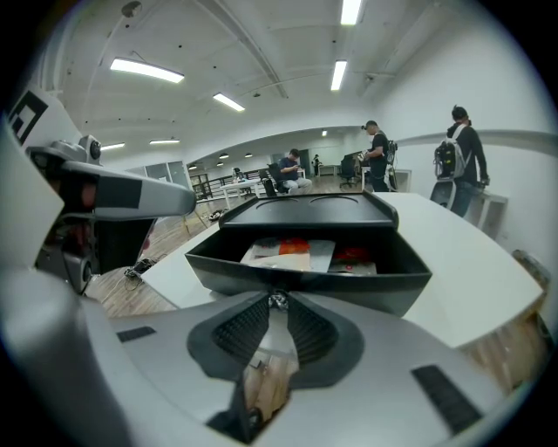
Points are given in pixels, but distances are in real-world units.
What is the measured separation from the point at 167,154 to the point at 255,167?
3728 millimetres

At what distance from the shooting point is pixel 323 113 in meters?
3.27

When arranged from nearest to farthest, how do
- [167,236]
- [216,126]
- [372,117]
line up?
[167,236], [372,117], [216,126]

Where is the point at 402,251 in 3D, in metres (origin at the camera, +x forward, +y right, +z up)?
(0.106, 0.126, -0.026)

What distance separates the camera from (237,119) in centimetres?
362.1

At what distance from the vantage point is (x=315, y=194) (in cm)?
26.2

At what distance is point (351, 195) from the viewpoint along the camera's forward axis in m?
0.23

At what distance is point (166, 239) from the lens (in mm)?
2374

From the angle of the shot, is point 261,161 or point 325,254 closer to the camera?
point 325,254

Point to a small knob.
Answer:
(278, 301)

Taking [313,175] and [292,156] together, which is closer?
[292,156]

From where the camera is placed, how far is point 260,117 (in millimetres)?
3579

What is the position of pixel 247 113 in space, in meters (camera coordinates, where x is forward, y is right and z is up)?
(3.517, -1.101, 3.733)

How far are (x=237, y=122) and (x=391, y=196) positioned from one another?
200.95 inches

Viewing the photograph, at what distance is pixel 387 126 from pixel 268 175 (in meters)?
3.56

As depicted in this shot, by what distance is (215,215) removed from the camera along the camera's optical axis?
301.0 centimetres

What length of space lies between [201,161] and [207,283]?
6398 mm

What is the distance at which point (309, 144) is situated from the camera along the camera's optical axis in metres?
4.46
